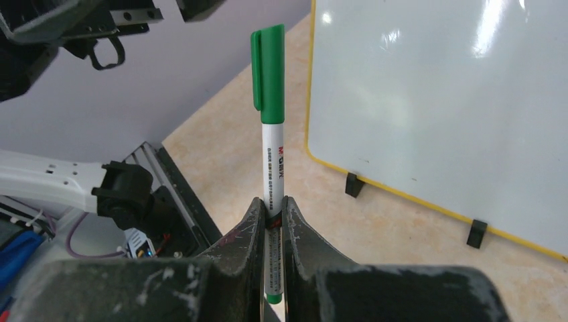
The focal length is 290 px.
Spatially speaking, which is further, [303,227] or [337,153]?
[337,153]

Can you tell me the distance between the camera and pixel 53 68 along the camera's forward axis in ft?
1.92

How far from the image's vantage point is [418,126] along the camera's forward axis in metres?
0.32

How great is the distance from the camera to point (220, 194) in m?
0.54

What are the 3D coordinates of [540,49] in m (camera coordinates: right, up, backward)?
(0.208, 0.091, -0.232)

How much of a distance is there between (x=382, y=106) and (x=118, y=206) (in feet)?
1.29

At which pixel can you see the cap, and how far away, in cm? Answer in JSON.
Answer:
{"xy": [268, 67], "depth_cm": 12.1}

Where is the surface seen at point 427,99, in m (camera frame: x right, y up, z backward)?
(0.153, 0.067, -0.307)

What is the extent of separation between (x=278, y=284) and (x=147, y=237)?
1.471 feet

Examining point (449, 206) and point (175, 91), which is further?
point (175, 91)

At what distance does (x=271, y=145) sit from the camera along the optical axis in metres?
0.13

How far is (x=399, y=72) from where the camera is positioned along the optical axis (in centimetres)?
32.0

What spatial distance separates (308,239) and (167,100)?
0.75 meters

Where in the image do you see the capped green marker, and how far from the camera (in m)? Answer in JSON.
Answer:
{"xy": [273, 168], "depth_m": 0.132}

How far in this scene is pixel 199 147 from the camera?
0.65 meters

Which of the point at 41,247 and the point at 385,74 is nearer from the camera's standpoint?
the point at 385,74

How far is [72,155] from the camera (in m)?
0.68

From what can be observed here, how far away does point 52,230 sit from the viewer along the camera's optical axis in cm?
67.9

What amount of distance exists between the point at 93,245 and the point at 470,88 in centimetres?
70.3
